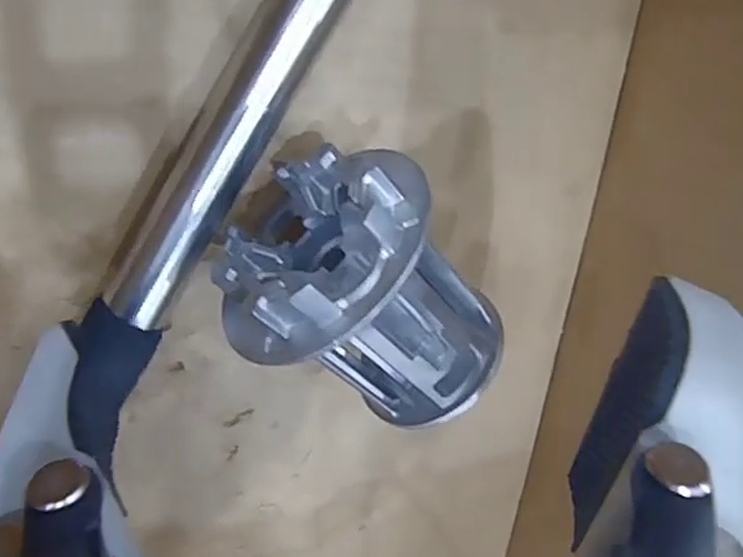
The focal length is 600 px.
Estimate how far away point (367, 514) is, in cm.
22.3
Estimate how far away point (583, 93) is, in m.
0.186
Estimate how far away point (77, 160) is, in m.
0.139
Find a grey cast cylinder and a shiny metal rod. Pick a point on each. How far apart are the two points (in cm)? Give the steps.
Grey cast cylinder: pixel (364, 290), depth ~ 13.1 cm
Shiny metal rod: pixel (238, 124), depth ~ 13.8 cm
Gap in the image plane ~ 4.8 cm
Depth gap = 13.8 - 13.1 = 0.7 cm
Total distance = sqrt(gap in the image plane**2 + depth gap**2) = sqrt(4.8**2 + 0.7**2) = 4.9 cm
